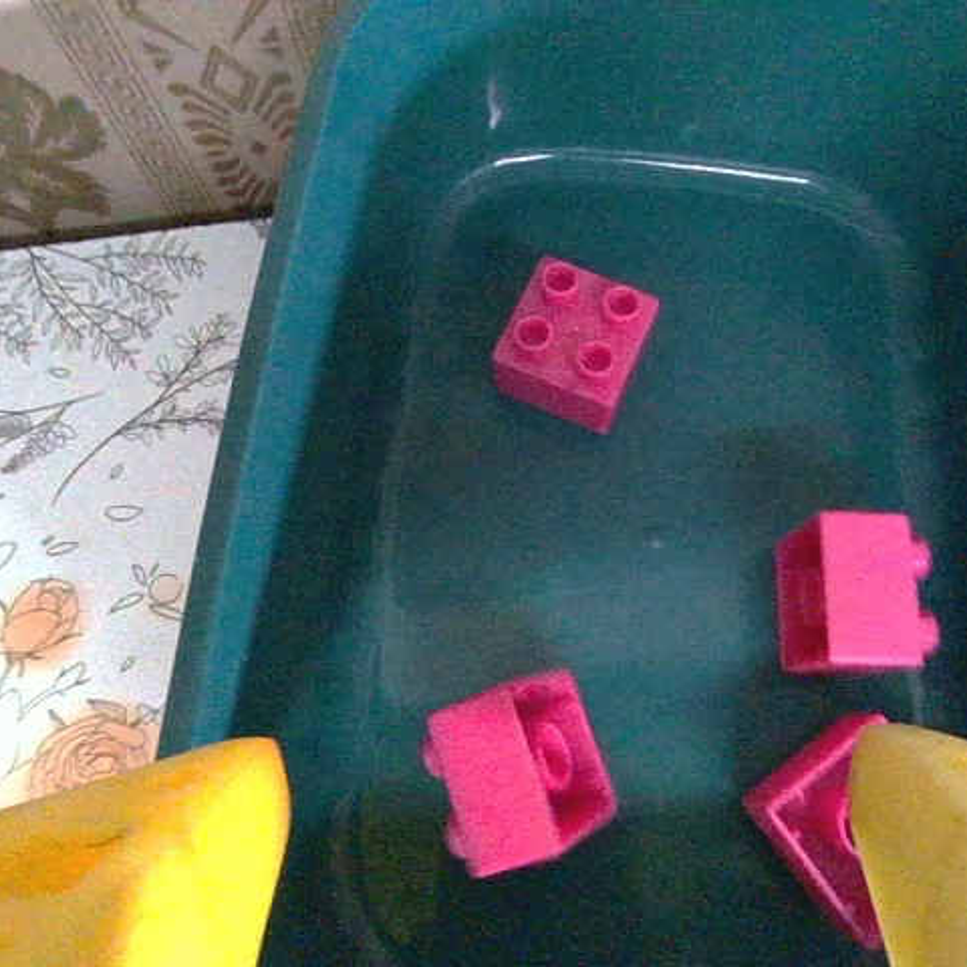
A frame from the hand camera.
Measured against the pink brick near <853, 565>, the magenta pink lego near <567, 353> falls to the left in the image.
Compared with the teal tray near <865, 202>, the magenta pink lego near <567, 353> sits to the left in the photo.
Along the image's vertical axis, the magenta pink lego near <567, 353> is displaced from the teal tray near <865, 202> in this direction: down.
the on-screen vertical direction for getting the magenta pink lego near <567, 353> to the pink brick near <853, 565> is down
